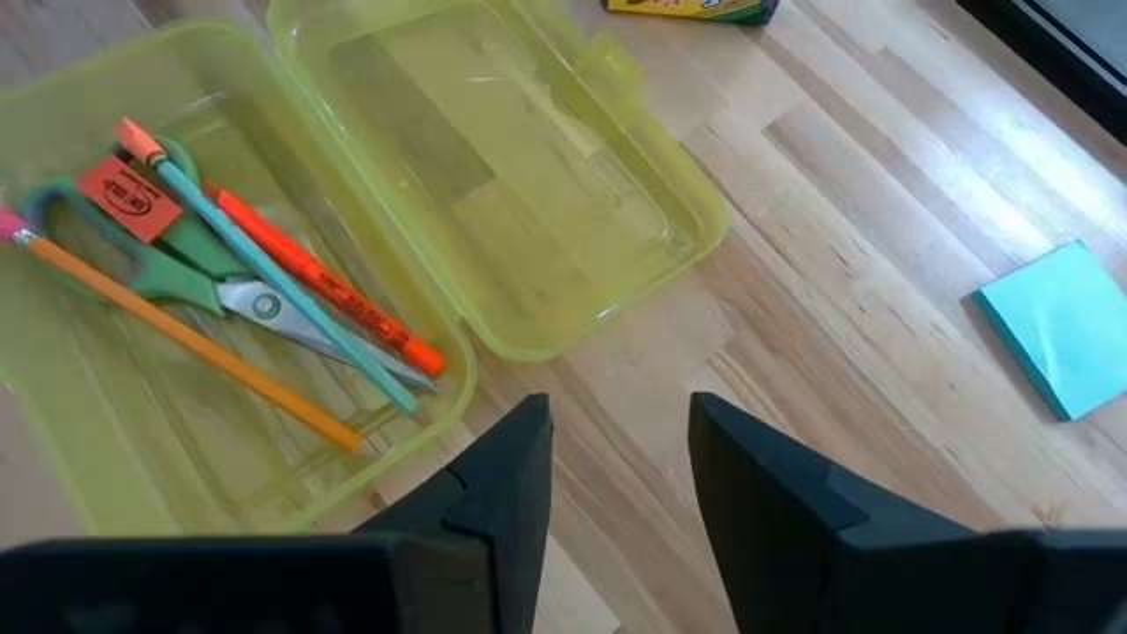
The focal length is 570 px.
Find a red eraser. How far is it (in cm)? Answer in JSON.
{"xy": [127, 194], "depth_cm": 24.4}
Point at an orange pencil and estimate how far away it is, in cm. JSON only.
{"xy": [194, 344], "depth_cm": 23.6}
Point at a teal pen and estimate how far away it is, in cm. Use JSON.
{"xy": [291, 289], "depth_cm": 24.2}
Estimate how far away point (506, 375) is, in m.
0.256
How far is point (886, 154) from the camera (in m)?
0.324
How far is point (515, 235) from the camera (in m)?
0.279
